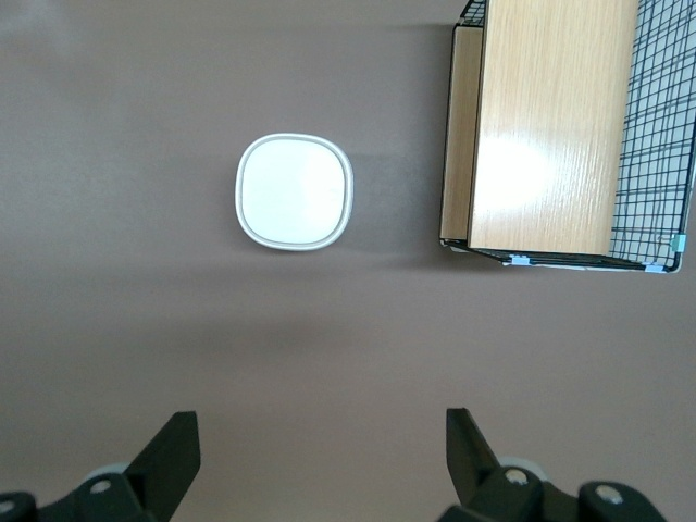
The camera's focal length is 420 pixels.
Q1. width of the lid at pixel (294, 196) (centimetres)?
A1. 12.9 cm

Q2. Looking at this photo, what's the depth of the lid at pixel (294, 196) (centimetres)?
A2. 46.9 cm

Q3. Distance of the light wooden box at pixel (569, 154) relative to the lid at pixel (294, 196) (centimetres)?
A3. 30.1 cm

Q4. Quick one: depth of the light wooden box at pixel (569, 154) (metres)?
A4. 0.444 m

